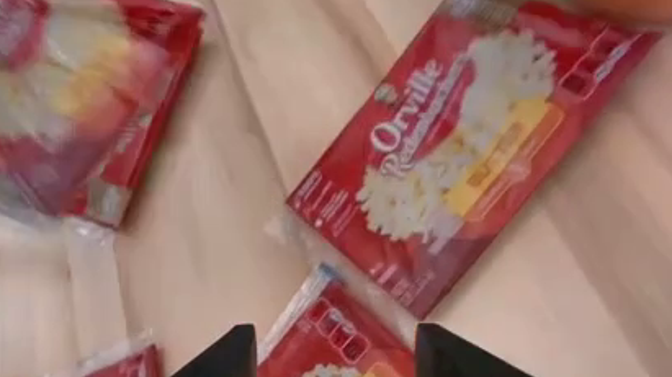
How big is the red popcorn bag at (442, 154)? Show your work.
Actual size ~ 15.1 cm
Edge pixels: (355, 264), (559, 9)
Size in the image = sqrt((559 - 355)**2 + (264 - 9)**2) = 327 px
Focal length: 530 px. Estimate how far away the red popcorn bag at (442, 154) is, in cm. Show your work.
Depth = focal length * actual size / size in the image = 530 * 15.1 / 327 = 24.5 cm
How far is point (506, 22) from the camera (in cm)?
25.4
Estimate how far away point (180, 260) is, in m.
0.339
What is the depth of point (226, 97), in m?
0.364
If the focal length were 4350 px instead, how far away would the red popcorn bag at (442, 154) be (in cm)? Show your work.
Depth = focal length * actual size / size in the image = 4350 * 15.1 / 327 = 200.9 cm
